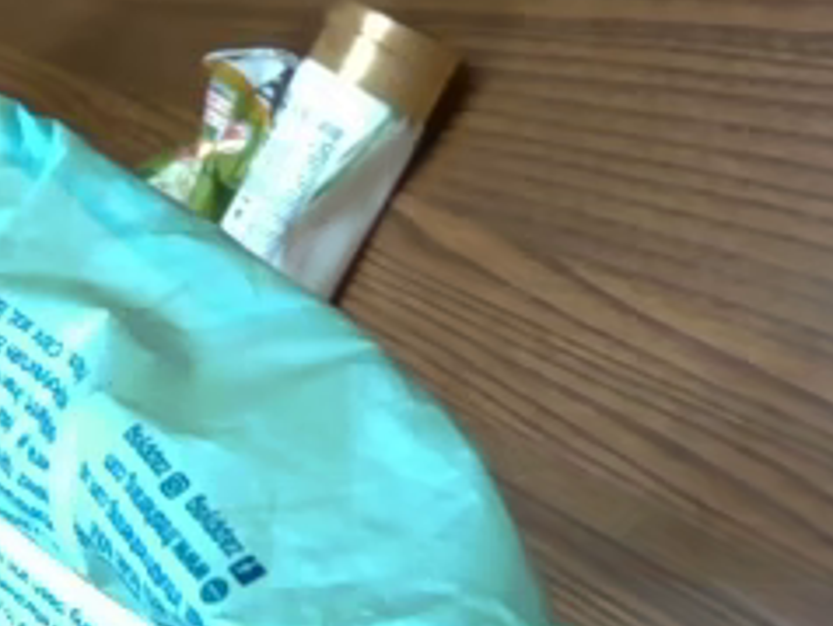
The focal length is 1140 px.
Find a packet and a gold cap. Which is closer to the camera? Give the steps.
Packet: at (180, 484), depth ≈ 8.6 cm
Gold cap: at (390, 61), depth ≈ 38.0 cm
Comparison: 8.6 < 38.0
Closer to the camera: packet
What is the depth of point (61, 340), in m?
0.10
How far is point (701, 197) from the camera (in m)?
0.35
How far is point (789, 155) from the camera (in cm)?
33.5
